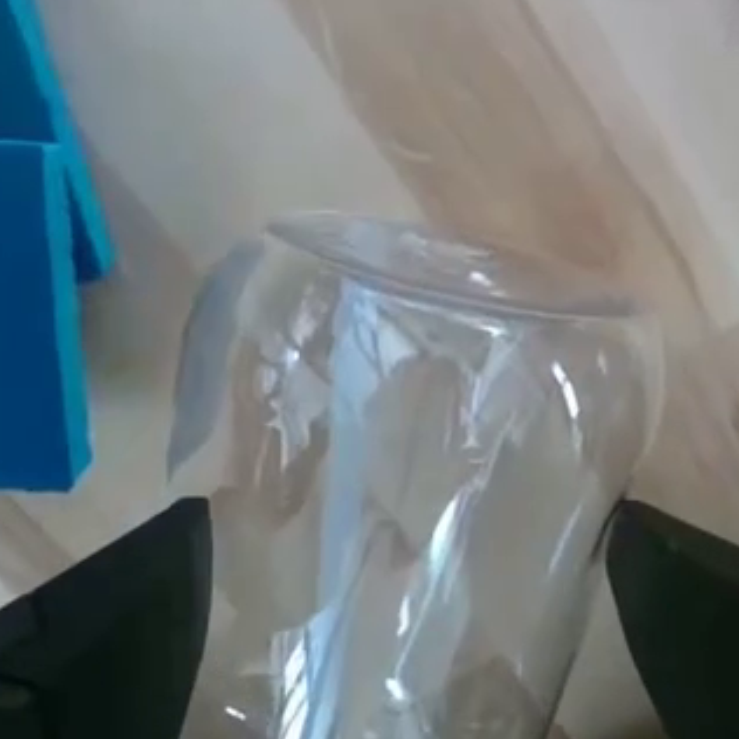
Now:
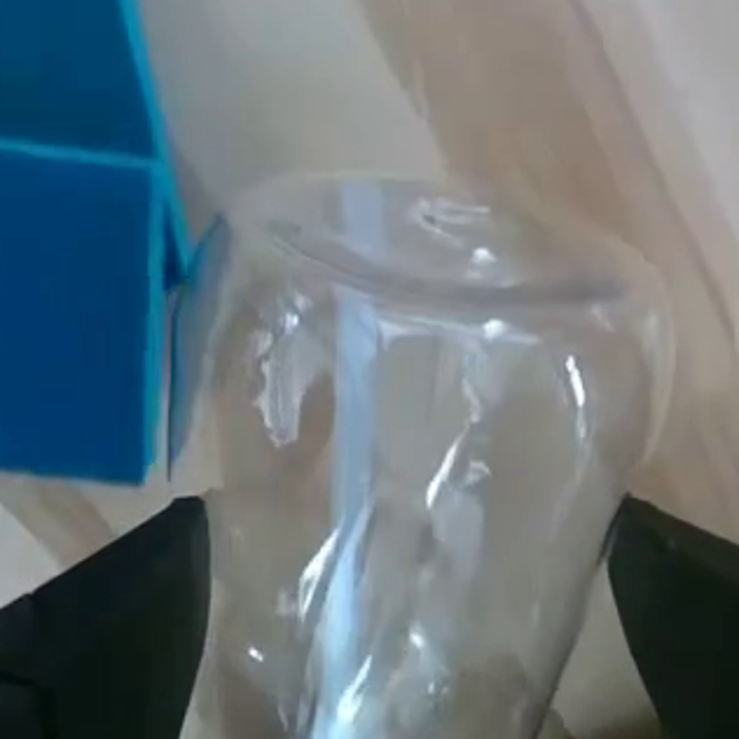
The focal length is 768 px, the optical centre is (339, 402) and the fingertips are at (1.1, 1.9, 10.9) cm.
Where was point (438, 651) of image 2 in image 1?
[432, 670]
